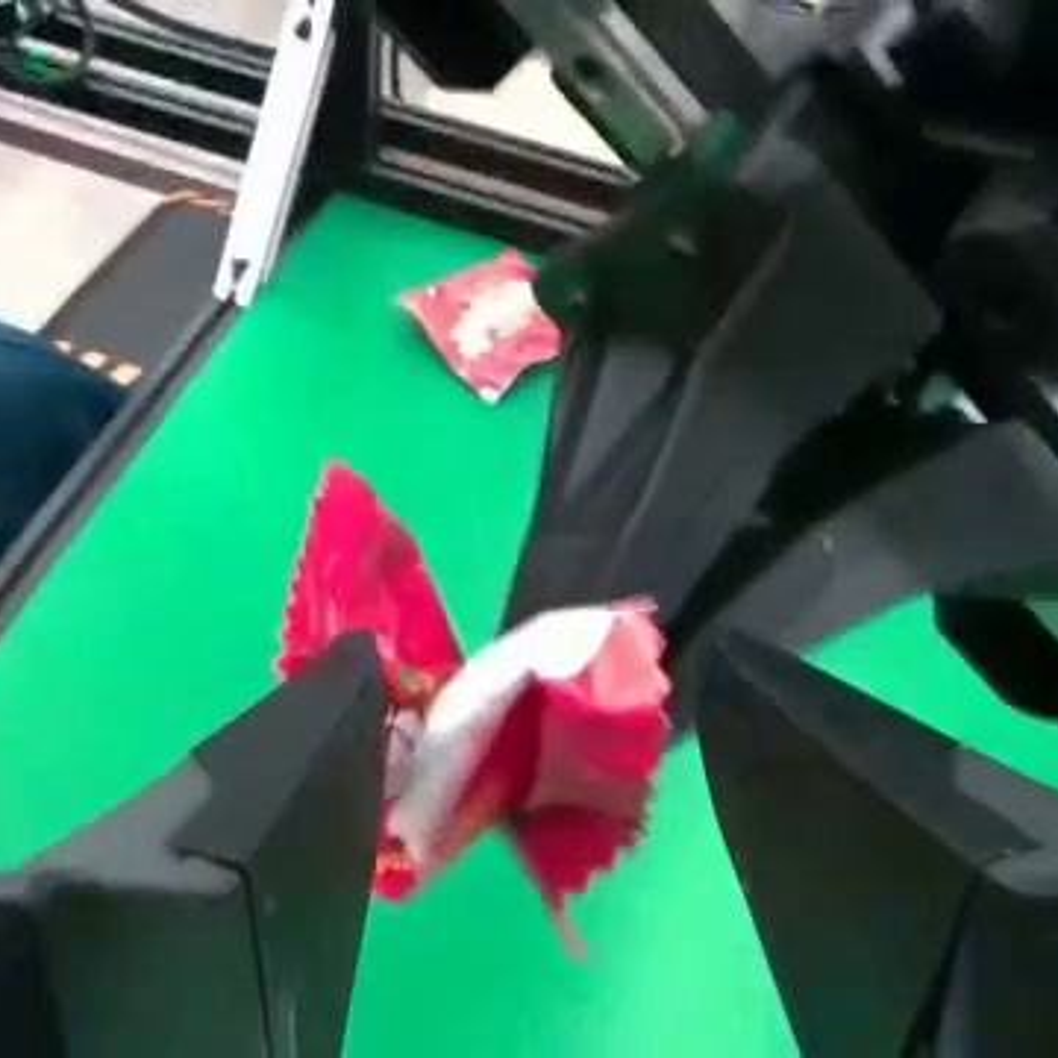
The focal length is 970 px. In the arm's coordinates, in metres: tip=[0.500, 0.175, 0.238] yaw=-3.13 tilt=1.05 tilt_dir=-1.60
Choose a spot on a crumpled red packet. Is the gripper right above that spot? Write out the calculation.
Crumpled red packet: pixel (533, 733)
Going straight down, the gripper lands at: (536, 694)
Gap right in the picture ≈ -0.001 m
Gap up in the picture ≈ -0.006 m
Picture right, in the arm's axes = (cos(yaw), sin(yaw)) = (cos(-3.13), sin(-3.13)) = (-1.000, -0.012)
Picture up, in the arm's axes = (-sin(yaw), cos(yaw)) = (0.012, -1.000)
Move = gap right × picture right + gap up × picture up = -0.001 × (-1.000, -0.012) + (-0.006) × (0.012, -1.000) = (0.001, 0.006) m
Goal = tip + move = (0.500, 0.175) + (0.001, 0.006) = (0.501, 0.181) m
Length of the move = √(0.001² + 0.006²) = 0.006 m
Lined up (within 0.02 m)? 0.006 < 0.02, so yes
